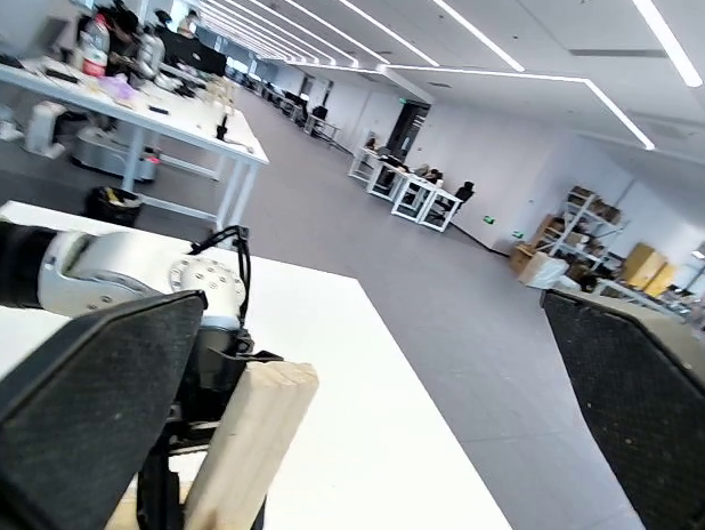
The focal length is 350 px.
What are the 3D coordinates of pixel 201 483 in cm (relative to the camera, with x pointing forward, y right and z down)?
(23.4, -10.2, 14.8)

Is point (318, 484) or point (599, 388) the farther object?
point (318, 484)

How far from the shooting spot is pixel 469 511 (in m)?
0.419

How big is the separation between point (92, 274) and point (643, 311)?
0.292 m

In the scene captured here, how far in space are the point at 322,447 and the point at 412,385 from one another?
0.228 meters

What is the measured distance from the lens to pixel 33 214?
577 mm

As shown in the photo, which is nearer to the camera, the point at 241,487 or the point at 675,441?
the point at 675,441

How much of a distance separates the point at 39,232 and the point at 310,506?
1.119ft

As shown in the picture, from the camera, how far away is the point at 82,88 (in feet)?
4.793

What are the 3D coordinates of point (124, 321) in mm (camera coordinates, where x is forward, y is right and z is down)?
(67, -43, 11)

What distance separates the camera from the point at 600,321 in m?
0.070

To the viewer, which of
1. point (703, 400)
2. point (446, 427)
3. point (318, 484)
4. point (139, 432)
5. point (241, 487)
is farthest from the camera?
point (446, 427)

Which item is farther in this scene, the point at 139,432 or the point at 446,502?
the point at 446,502

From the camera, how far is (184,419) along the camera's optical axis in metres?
0.247

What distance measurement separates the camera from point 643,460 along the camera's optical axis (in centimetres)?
5.9

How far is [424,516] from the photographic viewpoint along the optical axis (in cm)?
39.1

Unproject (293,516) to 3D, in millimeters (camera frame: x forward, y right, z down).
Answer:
(338, -59, 250)

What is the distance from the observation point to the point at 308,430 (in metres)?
0.437

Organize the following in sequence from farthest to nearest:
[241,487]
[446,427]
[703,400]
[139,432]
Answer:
1. [446,427]
2. [241,487]
3. [139,432]
4. [703,400]

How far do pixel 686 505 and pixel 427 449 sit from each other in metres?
0.491

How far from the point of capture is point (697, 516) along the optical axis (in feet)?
0.183

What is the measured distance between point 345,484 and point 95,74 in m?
1.989

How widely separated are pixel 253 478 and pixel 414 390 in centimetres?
39.9
